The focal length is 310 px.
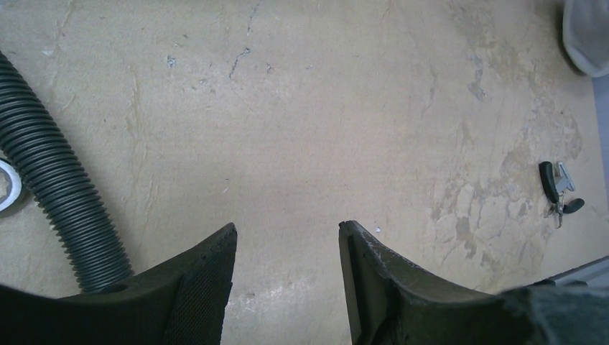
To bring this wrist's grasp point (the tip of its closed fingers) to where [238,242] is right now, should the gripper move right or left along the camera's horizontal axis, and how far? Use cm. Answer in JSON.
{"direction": "left", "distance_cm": 4.2}

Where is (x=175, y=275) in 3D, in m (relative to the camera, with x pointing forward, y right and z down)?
(0.084, -0.036, 0.027)

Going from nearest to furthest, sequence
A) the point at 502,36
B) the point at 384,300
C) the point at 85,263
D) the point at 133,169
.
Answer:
the point at 384,300
the point at 85,263
the point at 133,169
the point at 502,36

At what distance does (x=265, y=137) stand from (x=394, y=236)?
0.15 meters

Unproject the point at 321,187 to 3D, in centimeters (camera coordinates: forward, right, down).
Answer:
(25.2, 1.0, 1.0)

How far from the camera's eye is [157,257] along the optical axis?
190mm

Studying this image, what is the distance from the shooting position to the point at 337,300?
0.822ft

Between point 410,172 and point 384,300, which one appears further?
point 410,172

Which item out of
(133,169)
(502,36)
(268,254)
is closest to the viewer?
(133,169)

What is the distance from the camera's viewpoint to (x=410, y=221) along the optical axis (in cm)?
29.8

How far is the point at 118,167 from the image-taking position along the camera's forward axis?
18.4cm

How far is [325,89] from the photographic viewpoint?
26.3 cm

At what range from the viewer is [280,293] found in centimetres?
22.8

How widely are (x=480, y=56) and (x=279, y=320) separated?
38.0cm

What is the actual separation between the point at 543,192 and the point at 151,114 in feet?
1.61

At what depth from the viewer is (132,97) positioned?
19.1 cm

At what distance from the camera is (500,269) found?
14.29 inches

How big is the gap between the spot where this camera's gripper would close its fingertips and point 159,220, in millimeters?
97

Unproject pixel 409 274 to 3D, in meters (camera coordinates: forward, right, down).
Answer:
(0.082, 0.027, 0.026)

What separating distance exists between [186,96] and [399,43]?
219 mm

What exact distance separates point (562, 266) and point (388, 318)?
51.2 cm

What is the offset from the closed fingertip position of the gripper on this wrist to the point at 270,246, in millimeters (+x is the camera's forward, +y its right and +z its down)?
(79, -21, 27)

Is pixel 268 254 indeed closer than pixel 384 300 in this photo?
No

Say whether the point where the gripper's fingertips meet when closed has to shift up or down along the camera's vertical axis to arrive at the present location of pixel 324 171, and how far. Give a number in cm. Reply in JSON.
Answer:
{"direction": "up", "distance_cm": 2.8}

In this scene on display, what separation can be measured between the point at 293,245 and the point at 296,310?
0.05 metres

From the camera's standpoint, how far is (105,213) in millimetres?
164

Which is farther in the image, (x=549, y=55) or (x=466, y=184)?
(x=549, y=55)
